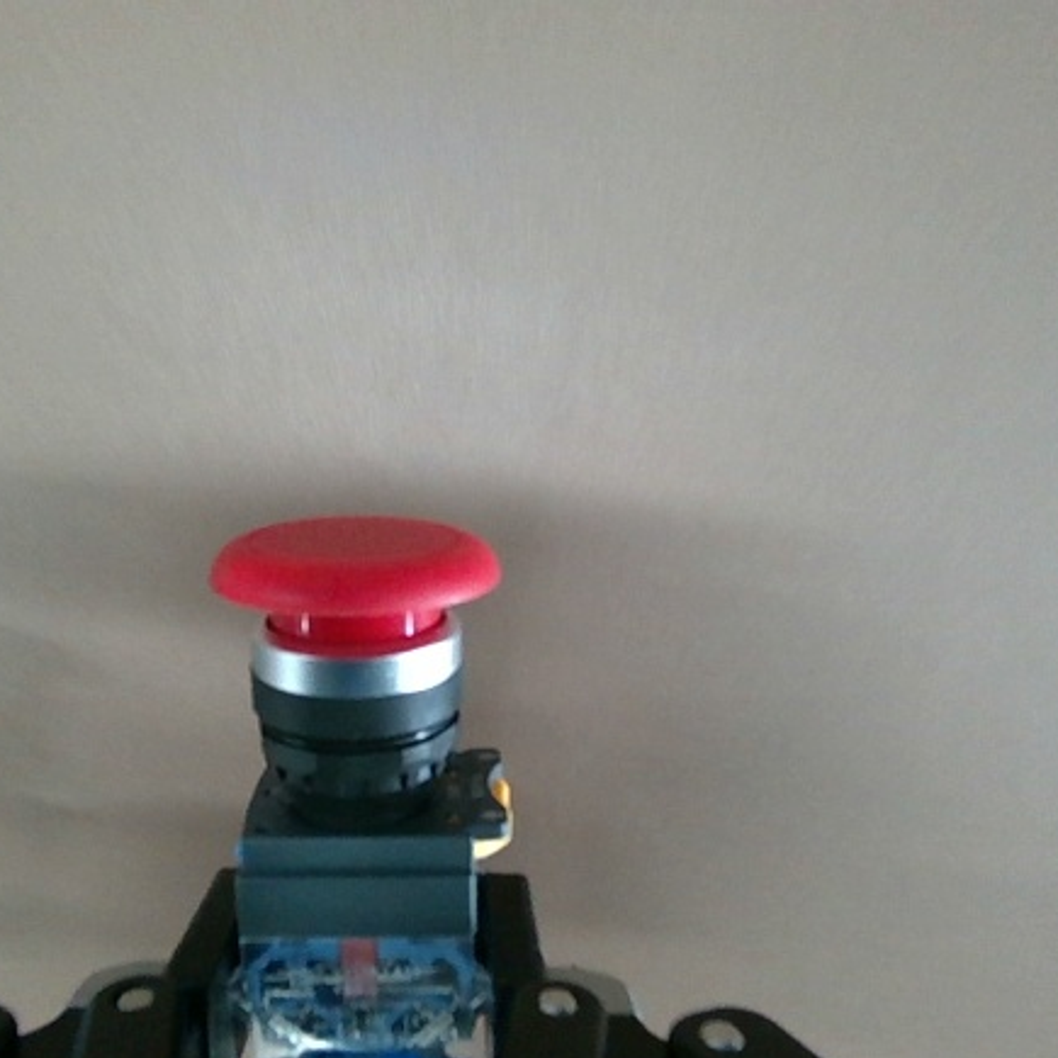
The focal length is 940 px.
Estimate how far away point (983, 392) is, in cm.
20.3
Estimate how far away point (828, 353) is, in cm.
20.1
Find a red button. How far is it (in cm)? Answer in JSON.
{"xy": [344, 584], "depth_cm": 11.8}
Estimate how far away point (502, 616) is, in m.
0.210
